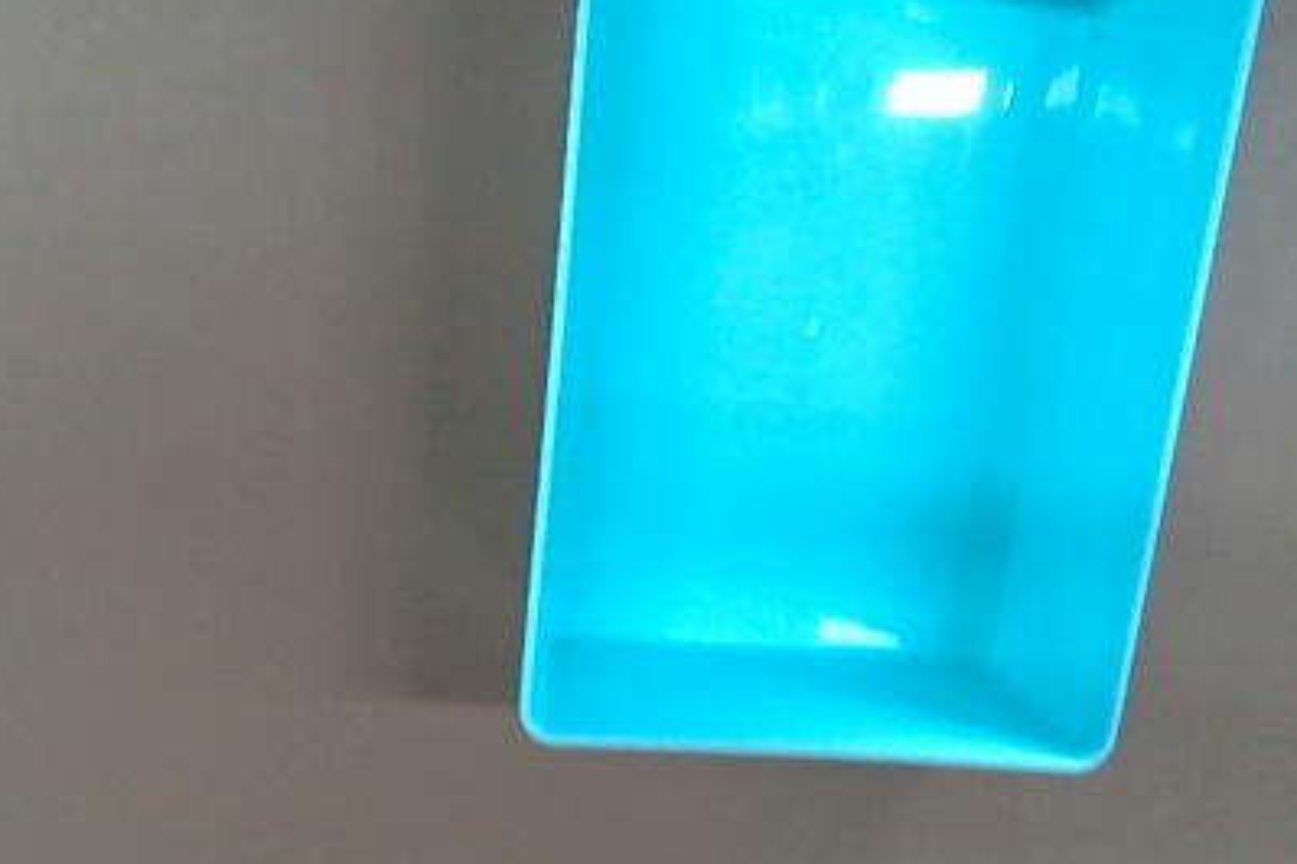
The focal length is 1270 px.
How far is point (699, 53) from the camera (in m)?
0.534
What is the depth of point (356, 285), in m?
0.553
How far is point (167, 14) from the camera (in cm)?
52.5
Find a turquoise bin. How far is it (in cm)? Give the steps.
Position in the image: (904, 132)
Edges: (557, 296), (1189, 356)
Size in pixels = √((1189 - 557)² + (356 - 296)²) = 635 px
Real size ≈ 25.1 cm
Distance = focal length · real size / size in pixels = 1270 · 25.1 / 635 = 50.2 cm
